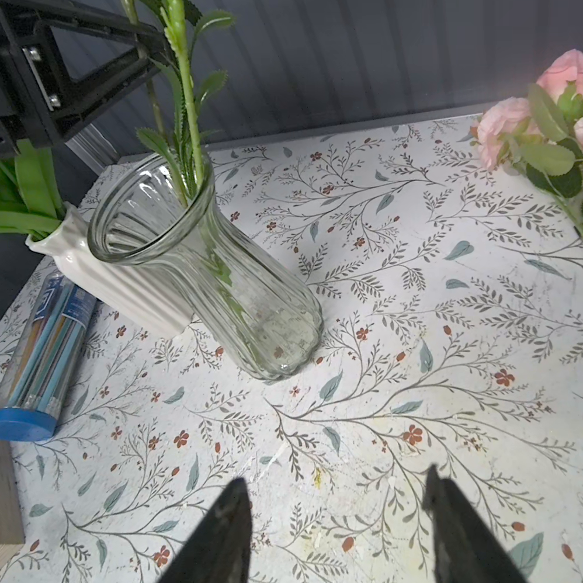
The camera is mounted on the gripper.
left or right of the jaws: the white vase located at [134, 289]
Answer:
Left.
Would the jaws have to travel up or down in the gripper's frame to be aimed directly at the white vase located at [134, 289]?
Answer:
Down.
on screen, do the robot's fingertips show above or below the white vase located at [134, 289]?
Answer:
Below.
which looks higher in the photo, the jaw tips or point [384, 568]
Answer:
The jaw tips.
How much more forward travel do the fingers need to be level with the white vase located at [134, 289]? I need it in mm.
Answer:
310mm.
